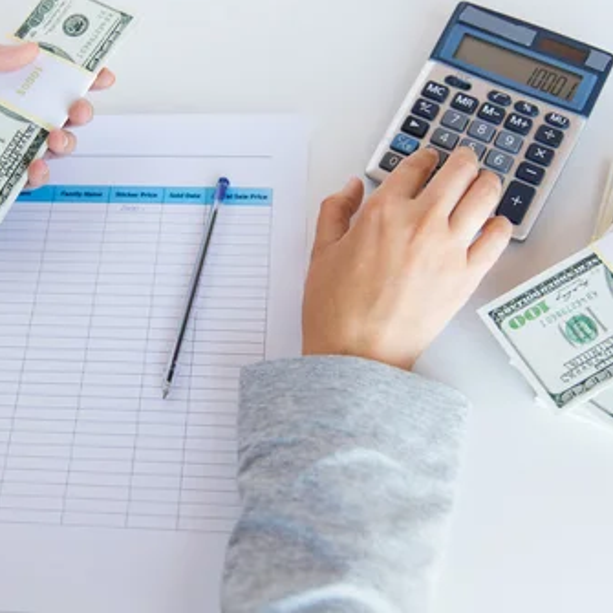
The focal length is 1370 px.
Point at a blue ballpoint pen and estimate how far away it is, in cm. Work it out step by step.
Position in the image: (196, 280)
Endpoints: (165, 397), (224, 178)
Apparent size = sqrt((224 - 165)**2 + (397 - 178)**2) = 227 px
Actual size ~ 13.6 cm
Depth = focal length * actual size / apparent size = 1370 * 13.6 / 227 = 82.1 cm
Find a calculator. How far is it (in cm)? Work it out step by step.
Position in the image: (500, 105)
Endpoints: (377, 145), (612, 66)
Apparent size = sqrt((612 - 377)**2 + (145 - 66)**2) = 248 px
Actual size ~ 14.9 cm
Depth = focal length * actual size / apparent size = 1370 * 14.9 / 248 = 82.3 cm
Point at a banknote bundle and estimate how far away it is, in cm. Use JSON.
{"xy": [15, 110], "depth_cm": 81.9}
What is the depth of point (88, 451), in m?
0.758
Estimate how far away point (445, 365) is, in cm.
76.8
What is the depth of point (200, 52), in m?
0.883
